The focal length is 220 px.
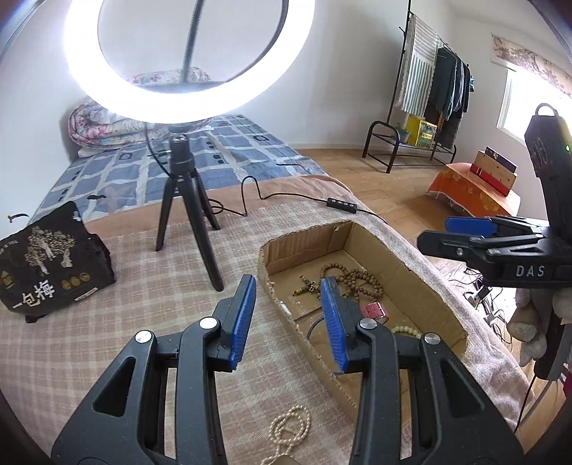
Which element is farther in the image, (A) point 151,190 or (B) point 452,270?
(B) point 452,270

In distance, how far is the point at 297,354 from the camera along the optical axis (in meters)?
0.224

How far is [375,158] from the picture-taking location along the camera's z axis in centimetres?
177.7

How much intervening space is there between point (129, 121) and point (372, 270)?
41.01 inches

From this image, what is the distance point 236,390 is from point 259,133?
39.88 inches

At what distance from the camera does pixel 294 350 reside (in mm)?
227

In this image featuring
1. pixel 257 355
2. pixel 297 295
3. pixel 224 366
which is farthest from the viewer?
pixel 297 295

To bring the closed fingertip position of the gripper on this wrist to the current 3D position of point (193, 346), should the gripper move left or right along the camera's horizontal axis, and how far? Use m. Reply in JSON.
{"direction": "left", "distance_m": 0.031}

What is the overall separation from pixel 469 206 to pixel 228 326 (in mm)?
1690

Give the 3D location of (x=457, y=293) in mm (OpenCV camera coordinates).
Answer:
(322, 128, 310)

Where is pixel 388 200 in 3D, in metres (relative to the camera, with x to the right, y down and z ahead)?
(0.638, -0.158, 1.281)

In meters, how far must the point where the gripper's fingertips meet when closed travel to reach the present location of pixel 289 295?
0.163

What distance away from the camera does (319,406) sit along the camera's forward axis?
6.80 inches

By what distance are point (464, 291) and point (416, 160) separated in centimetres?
194.2

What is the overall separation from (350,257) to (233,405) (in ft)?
0.916

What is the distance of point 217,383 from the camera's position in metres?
0.183

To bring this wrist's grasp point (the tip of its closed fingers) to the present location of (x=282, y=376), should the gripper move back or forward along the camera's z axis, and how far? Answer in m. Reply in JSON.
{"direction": "forward", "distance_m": 0.070}

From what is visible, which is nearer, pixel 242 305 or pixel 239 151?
pixel 242 305

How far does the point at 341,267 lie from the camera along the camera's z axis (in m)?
0.326

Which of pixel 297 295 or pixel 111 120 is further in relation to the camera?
pixel 111 120

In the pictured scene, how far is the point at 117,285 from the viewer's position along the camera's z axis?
0.820 feet

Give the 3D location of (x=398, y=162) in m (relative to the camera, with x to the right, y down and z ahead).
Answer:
(1.092, -0.614, 1.907)

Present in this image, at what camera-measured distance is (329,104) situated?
1660 mm

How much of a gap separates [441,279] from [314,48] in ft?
5.711

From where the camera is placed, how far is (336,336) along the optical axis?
0.249 ft

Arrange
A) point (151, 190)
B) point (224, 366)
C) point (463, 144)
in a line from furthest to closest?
point (463, 144)
point (151, 190)
point (224, 366)

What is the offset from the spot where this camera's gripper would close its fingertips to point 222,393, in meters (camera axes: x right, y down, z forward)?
(-0.067, 0.141, 0.044)
